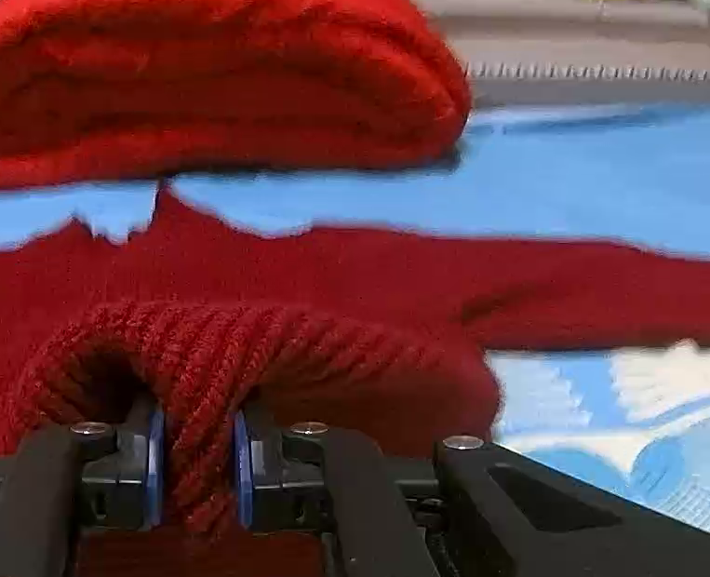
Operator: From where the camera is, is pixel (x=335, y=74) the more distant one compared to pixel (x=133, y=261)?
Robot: Yes.
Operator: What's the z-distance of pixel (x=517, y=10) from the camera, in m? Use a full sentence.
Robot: Pixel (x=517, y=10) sits 1.194 m from the camera.
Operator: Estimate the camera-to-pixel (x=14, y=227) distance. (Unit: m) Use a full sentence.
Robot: Looking through the camera, pixel (x=14, y=227) is about 0.655 m away.
